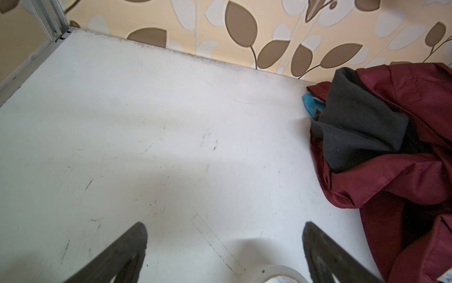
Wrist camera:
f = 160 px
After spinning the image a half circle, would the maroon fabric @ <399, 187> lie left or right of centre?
left

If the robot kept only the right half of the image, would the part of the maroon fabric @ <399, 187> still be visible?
yes

